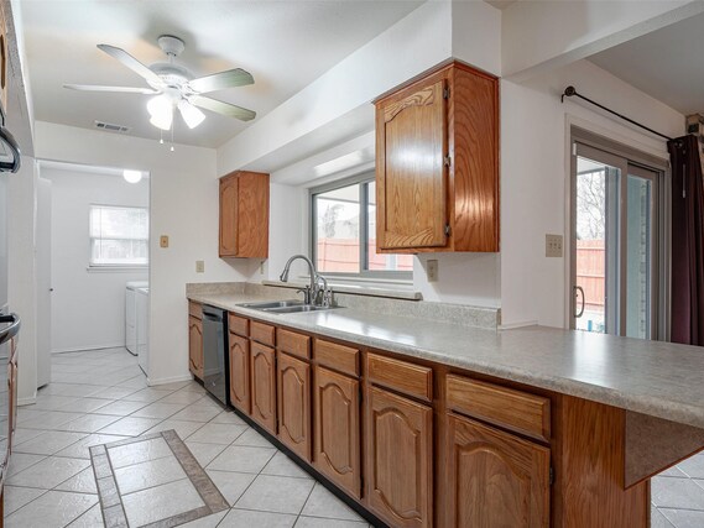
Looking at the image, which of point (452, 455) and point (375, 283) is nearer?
point (452, 455)

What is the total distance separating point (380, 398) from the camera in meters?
1.72

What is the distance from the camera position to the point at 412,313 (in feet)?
7.56

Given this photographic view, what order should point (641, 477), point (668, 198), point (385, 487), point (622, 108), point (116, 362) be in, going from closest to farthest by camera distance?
point (641, 477) < point (385, 487) < point (622, 108) < point (668, 198) < point (116, 362)

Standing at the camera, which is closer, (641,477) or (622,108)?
(641,477)

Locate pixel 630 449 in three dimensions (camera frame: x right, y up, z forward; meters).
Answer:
(0.85, -0.57, 1.28)

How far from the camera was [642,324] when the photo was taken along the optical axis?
2.93m

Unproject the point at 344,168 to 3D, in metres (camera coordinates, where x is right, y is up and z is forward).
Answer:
(-0.06, 0.75, 3.27)

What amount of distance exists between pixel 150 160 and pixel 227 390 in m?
2.22

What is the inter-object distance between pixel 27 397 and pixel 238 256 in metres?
1.98

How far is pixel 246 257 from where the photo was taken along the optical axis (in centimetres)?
402

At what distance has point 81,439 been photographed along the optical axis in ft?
8.86

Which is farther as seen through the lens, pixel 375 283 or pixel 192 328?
pixel 192 328

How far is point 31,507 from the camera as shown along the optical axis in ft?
6.43

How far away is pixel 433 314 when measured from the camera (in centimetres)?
218

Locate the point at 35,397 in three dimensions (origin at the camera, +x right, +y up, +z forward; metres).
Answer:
(-2.56, -1.08, 3.38)

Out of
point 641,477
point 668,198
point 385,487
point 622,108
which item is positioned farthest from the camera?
point 668,198

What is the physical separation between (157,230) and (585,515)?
375 centimetres

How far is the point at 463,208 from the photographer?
5.88 feet

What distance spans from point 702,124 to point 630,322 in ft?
5.63

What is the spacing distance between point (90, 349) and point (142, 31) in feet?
15.0

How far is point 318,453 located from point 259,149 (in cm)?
229

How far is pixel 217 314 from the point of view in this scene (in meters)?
3.26
